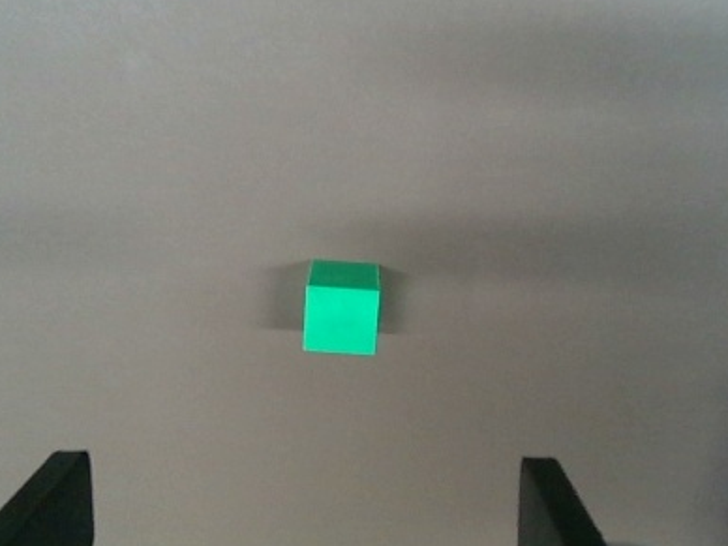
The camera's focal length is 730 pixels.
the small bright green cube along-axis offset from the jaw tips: 16.7 centimetres
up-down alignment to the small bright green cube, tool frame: up: 2.0 centimetres
